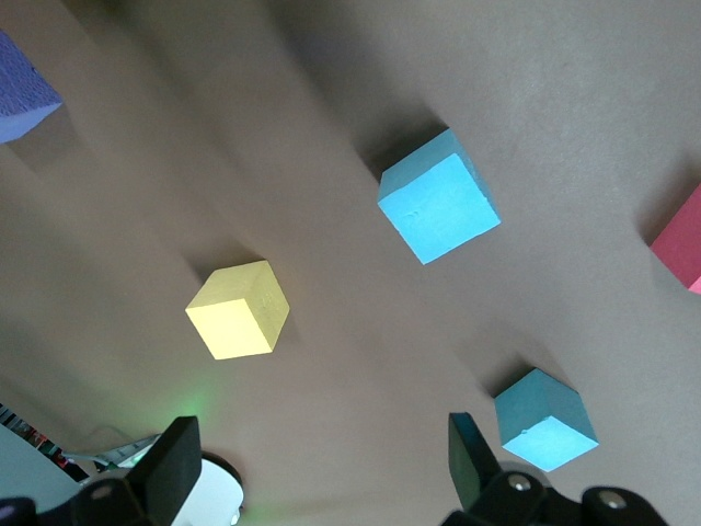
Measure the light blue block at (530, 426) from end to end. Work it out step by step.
Actual size: about 9.0 cm
Edge pixels: (501, 442), (580, 399)
Size in the image = sqrt((580 - 501)^2 + (442 - 399)^2) = 90 px
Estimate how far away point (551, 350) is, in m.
0.400
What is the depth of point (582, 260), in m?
0.347
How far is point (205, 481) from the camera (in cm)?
55.8
